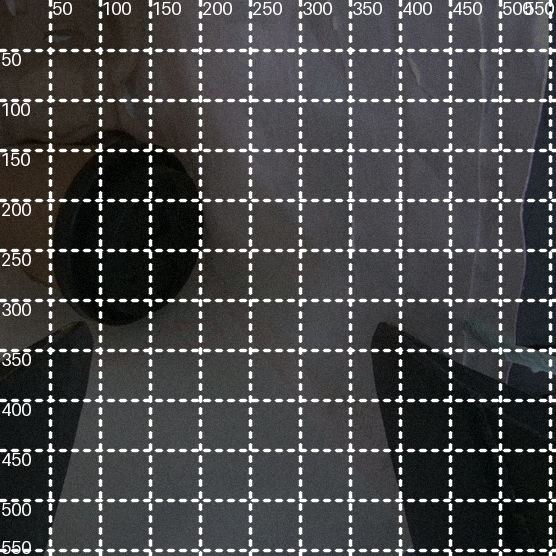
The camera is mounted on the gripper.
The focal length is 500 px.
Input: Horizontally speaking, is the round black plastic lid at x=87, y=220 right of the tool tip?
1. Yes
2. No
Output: 2. No
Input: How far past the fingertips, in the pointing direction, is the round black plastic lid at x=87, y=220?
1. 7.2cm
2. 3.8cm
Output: 1. 7.2cm
